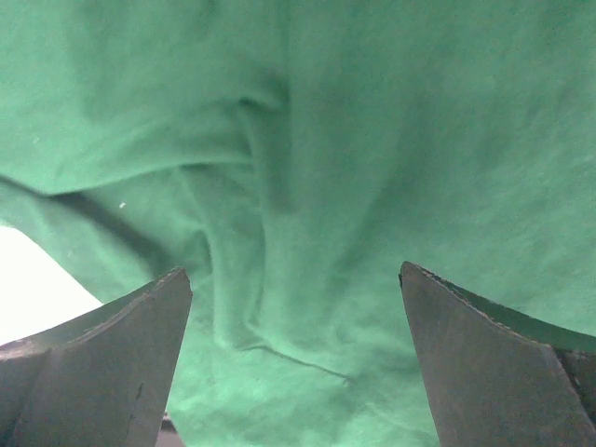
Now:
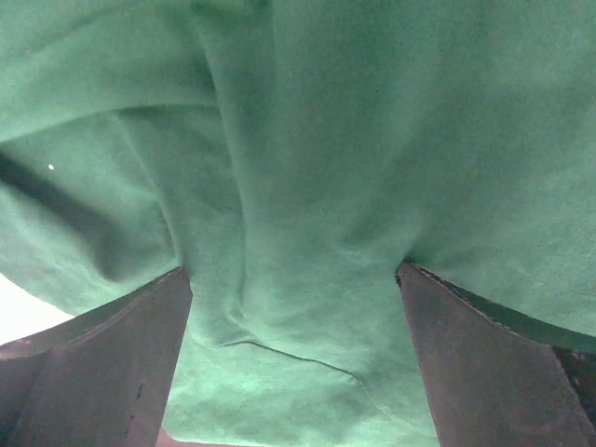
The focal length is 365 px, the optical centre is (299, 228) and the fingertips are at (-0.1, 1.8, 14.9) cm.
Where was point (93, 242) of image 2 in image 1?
[151, 262]
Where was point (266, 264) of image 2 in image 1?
[280, 277]
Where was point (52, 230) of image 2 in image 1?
[121, 253]
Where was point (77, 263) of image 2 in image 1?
[138, 277]
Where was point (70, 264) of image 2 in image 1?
[132, 279]
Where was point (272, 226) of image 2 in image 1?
[285, 247]
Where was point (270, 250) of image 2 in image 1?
[283, 266]
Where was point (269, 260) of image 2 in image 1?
[282, 274]
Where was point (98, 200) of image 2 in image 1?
[155, 230]
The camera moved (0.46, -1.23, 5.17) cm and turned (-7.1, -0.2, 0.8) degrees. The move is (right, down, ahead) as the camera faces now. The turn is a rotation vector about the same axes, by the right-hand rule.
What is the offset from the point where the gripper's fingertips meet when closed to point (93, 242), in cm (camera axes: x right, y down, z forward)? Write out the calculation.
Match in image 1: (151, 262)
Lens distortion: small
Corrected for the turn = (151, 262) rotated by (7.1, 0.2, -0.8) degrees = (153, 219)
Shift in x = 153 − 93 = 60 px
Pixels from centre = 153 − 299 = -146 px
Depth = (focal length × move right − pixels from centre × move ahead) ÷ shift = (365 × 0.46 − (-146) × 5.17) ÷ 60 = (167.9 − (-754.82)) ÷ 60 = 922.72 ÷ 60 = 15.4 cm
Right of the camera = (x − centre x) × depth ÷ focal length = (93 − 299) × 15.4 ÷ 365 = -8.7 cm
Down from the camera = (y − centre y) × depth ÷ focal length = (242 − 228) × 15.4 ÷ 365 = 0.6 cm
From the fingertips = (right, down, depth) − fingertips = (-8.7, 0.6, 15.4) − (-0.1, 1.8, 14.9) = (-8.6, -1.2, 0.5) cm
Is that point where the fingertips would close? no
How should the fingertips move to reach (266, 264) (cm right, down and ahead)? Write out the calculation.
Match in image 1: (280, 277)
Lens distortion: small
Corrected for the turn = (280, 277) rotated by (7.1, 0.2, -0.8) degrees = (282, 232)
Shift in y = 232 − 264 = -32 px
Pixels from centre = 232 − 228 = 4 px
Depth = (focal length × move down − pixels from centre × move ahead) ÷ shift = (365 × (-1.23) − 4 × 5.17) ÷ (-32) = (-448.95 − 20.68) ÷ (-32) = -469.63 ÷ (-32) = 14.7 cm
Right of the camera = (x − centre x) × depth ÷ focal length = (266 − 299) × 14.7 ÷ 365 = -1.3 cm
Down from the camera = (y − centre y) × depth ÷ focal length = (264 − 228) × 14.7 ÷ 365 = 1.4 cm
From the fingertips = (right, down, depth) − fingertips = (-1.3, 1.4, 14.7) − (-0.1, 1.8, 14.9) = (-1.2, -0.4, -0.2) cm
Is that point where the fingertips would close? yes
